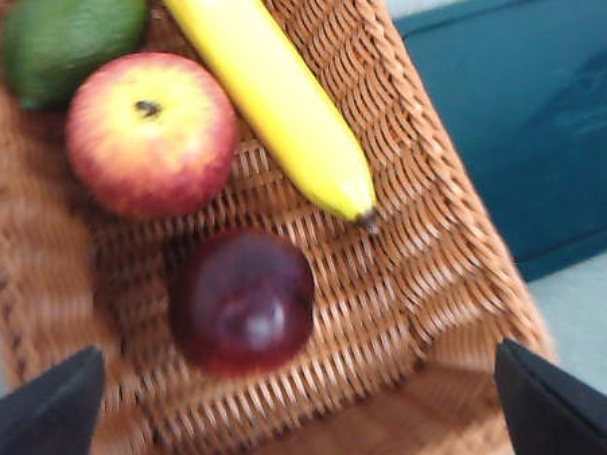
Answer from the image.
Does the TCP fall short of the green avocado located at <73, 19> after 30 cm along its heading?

No.

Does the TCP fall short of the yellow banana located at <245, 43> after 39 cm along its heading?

No.

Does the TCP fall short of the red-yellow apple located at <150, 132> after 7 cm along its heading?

Yes.

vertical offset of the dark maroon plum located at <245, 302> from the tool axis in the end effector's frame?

Down by 4.0 cm.

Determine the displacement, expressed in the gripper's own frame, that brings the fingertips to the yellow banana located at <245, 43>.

Left by 2.7 cm / up by 4.6 cm / forward by 18.6 cm.

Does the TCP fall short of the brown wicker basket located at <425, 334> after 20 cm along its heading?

No.

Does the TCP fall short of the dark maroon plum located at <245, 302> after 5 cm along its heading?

Yes.

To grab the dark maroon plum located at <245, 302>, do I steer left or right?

Left.

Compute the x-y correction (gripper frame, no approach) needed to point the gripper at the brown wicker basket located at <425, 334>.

Right by 5.8 cm / down by 8.5 cm.

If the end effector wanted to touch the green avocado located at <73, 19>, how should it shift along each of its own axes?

Left by 10.1 cm / up by 5.7 cm / forward by 17.5 cm.

